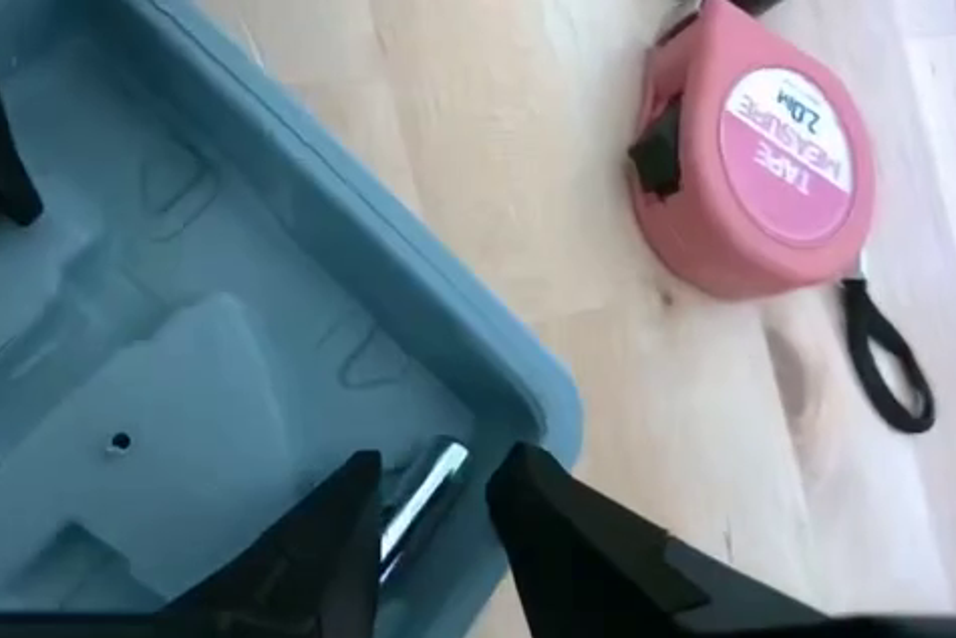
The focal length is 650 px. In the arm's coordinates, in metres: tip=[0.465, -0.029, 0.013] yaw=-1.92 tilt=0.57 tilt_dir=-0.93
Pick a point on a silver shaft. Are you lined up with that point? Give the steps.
Silver shaft: at (431, 480)
Where the gripper would land: (434, 474)
Offset right in the image ≈ 0.000 m
Offset up in the image ≈ 0.000 m
Image right, in the arm's axes = (cos(yaw), sin(yaw)) = (cos(-1.92), sin(-1.92)) = (-0.342, -0.940)
Image up, in the arm's axes = (-sin(yaw), cos(yaw)) = (0.940, -0.342)
Move = offset right × image right + offset up × image up = 0.000 × (-0.342, -0.940) + 0.000 × (0.940, -0.342) = (0.000, 0.000) m
Goal = tip + move = (0.465, -0.029) + (0.000, 0.000) = (0.465, -0.029) m
Length of the move = √(0.000² + 0.000²) = 0.000 m
Lined up (within 0.02 m)? 0.000 < 0.02, so yes
